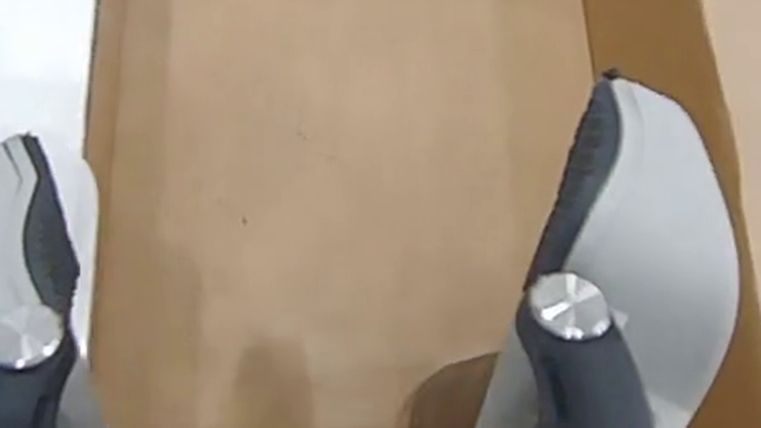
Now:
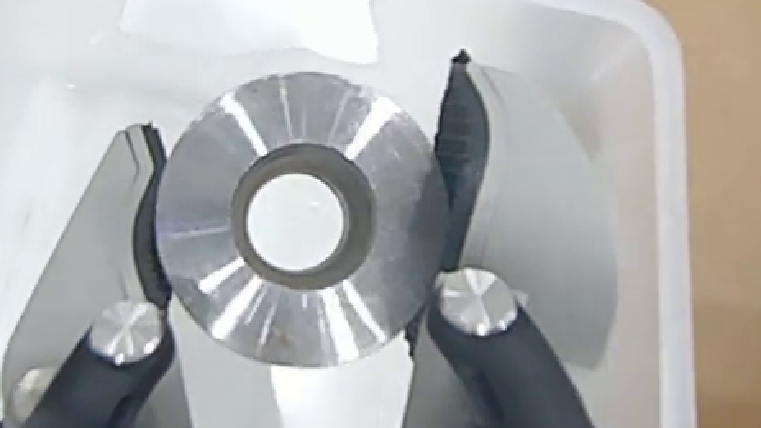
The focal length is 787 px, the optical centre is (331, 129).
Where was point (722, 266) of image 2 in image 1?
[321, 325]
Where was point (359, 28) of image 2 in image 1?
out of view
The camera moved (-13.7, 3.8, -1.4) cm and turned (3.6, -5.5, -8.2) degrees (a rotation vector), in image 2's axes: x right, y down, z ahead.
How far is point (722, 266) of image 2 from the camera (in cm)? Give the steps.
Same point in image 1: (321, 325)
Lens distortion: too large to triangulate
Depth: about 29.2 cm
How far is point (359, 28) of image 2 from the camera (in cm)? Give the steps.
Same point in image 1: out of view, so can't triangulate
Depth: about 23.0 cm
